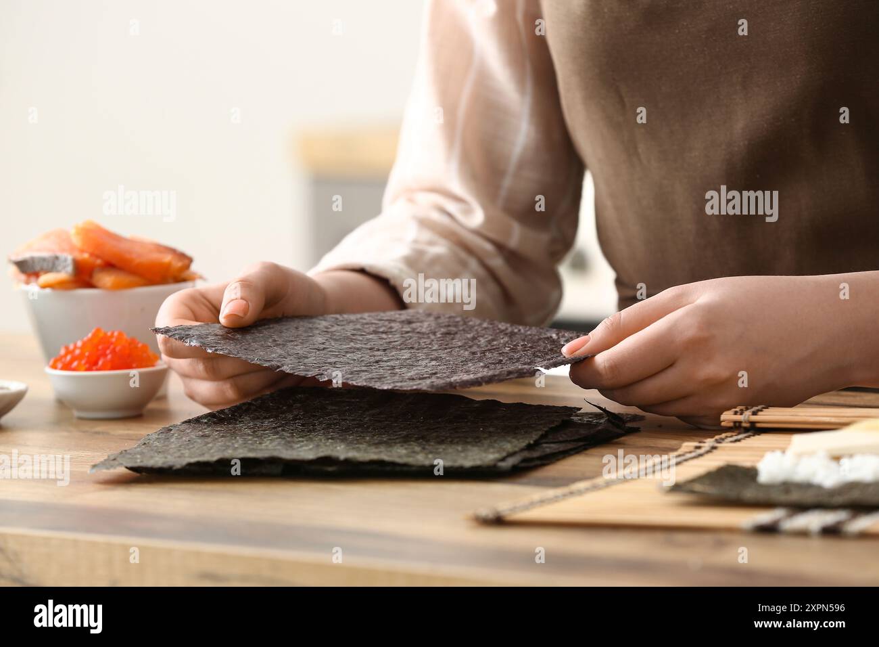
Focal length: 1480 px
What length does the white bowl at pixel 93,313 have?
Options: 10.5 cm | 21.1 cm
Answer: 10.5 cm
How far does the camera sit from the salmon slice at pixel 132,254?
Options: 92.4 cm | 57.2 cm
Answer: 92.4 cm
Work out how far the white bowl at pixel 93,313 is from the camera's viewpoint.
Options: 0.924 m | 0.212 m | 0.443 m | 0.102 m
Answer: 0.924 m
